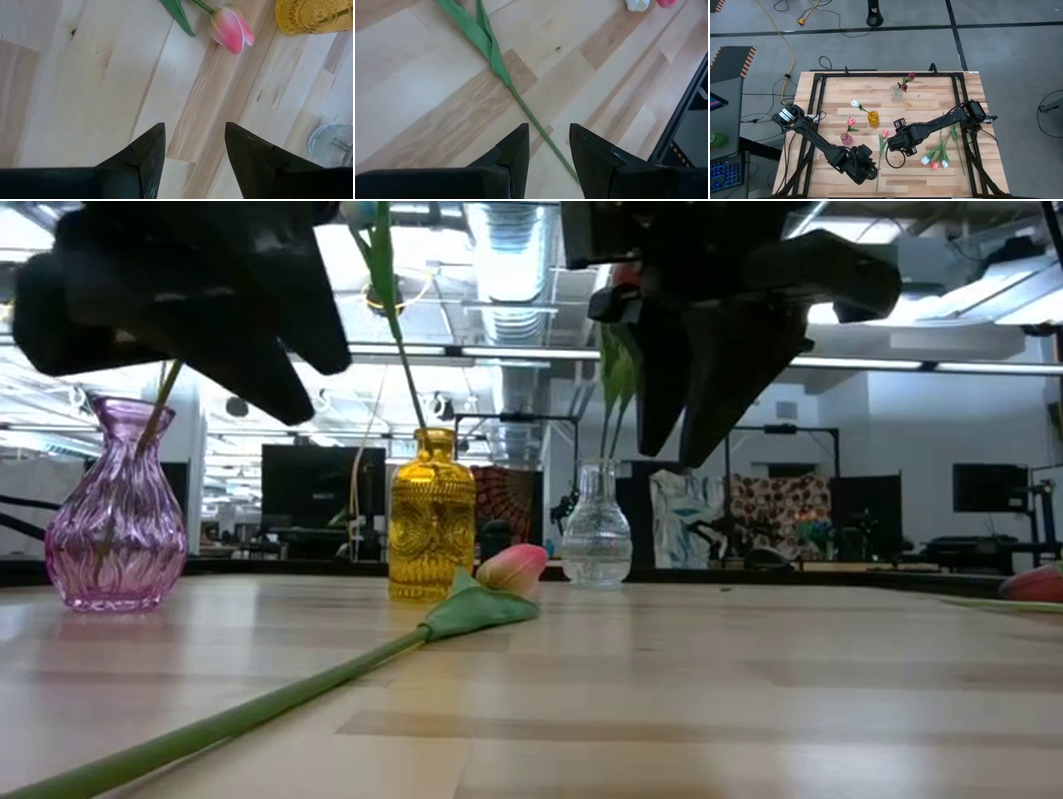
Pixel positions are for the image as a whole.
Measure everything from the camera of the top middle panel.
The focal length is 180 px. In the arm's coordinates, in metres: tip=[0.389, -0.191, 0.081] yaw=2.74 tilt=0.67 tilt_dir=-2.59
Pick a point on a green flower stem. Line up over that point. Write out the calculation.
Green flower stem: pixel (531, 115)
Where the gripper would land: (510, 133)
Gap right in the picture ~ 0.023 m
Gap up in the picture ~ 0.020 m
Picture right, in the arm's axes = (cos(yaw), sin(yaw)) = (cos(2.74), sin(2.74)) = (-0.920, 0.391)
Picture up, in the arm's axes = (-sin(yaw), cos(yaw)) = (-0.391, -0.920)
Move = gap right * picture right + gap up * picture up = 0.023 * (-0.920, 0.391) + 0.020 * (-0.391, -0.920) = (-0.029, -0.009) m
Goal = tip + move = (0.389, -0.191) + (-0.029, -0.009) = (0.360, -0.200) m
Distance to move = sqrt((-0.029)**2 + (-0.009)**2) = 0.030 m
Lined up already (within 0.02 m)? 0.030 >= 0.02, so no
